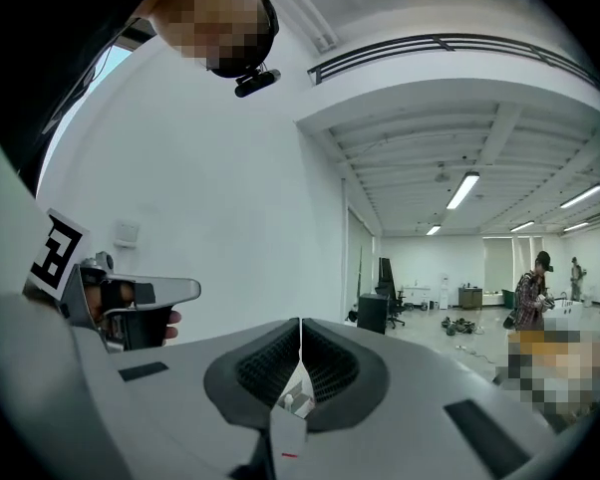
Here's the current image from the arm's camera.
> closest to cam between point column 311, row 133 and point column 228, row 210?
A) point column 311, row 133
B) point column 228, row 210
B) point column 228, row 210
> Let me know the depth of point column 219, row 284.
A) 0.90 m
B) 0.60 m
B) 0.60 m
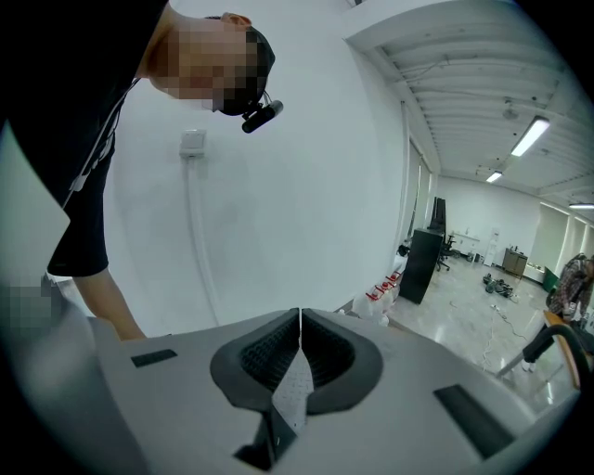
> closest to cam between point column 176, row 306 and point column 419, row 325?
A) point column 419, row 325
B) point column 176, row 306
B) point column 176, row 306
> Let me know the depth of point column 344, row 284.
A) 2.37 m
B) 11.27 m
C) 5.16 m
D) 1.09 m
D) 1.09 m
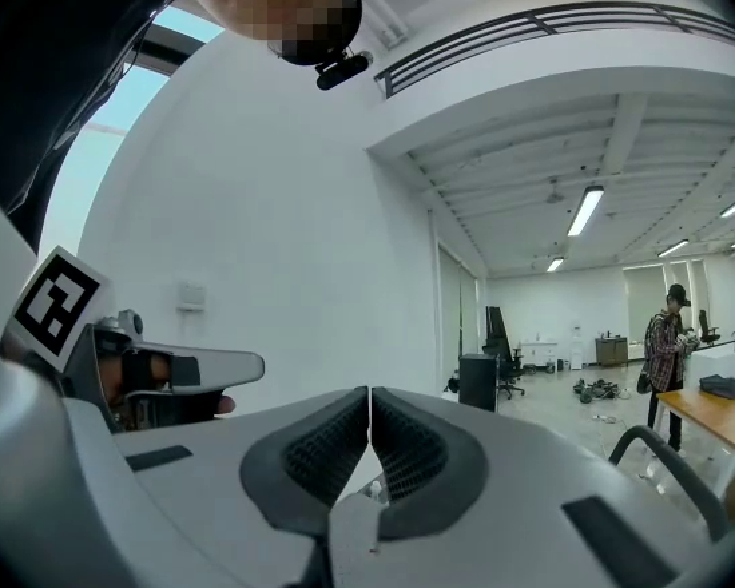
> closest to cam between point column 512, row 134 and point column 523, row 381?
A) point column 512, row 134
B) point column 523, row 381
A) point column 512, row 134
> Let me know the depth of point column 334, row 245.
A) 0.97 m
B) 0.26 m
C) 1.88 m
D) 0.50 m
A) 0.97 m
